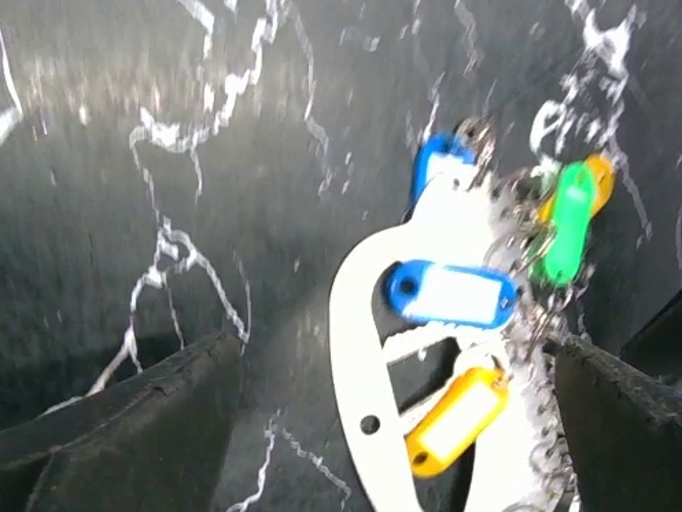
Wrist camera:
Input: Going to the long blue tag at (x=438, y=293) after the green tag at (x=555, y=269), would the gripper head left or right?
A. left
B. right
Output: A
Input: Swiping on a touchscreen showing this image from the long blue tag at (x=438, y=293) straight over to the green tag at (x=555, y=269), would the swipe go right or left?
A. right
B. left
Output: A
Input: If a level laser beam moves downward across the image from its top, which of the long blue tag at (x=438, y=293) or the yellow key at (x=474, y=400) does it cross first?
A. the yellow key
B. the long blue tag
Output: B
